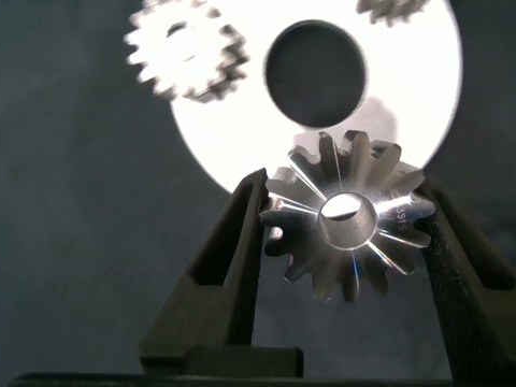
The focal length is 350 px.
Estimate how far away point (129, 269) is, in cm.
18.8
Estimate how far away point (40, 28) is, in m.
0.169
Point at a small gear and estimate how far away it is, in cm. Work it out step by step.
Location: (189, 54)
Edge pixels: (135, 51), (243, 51)
Size in the image = 243 − 135 = 108 px
Actual size ≈ 4.6 cm
Depth = focal length × actual size ÷ size in the image = 350 × 4.6 ÷ 108 = 14.9 cm
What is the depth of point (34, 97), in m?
0.174
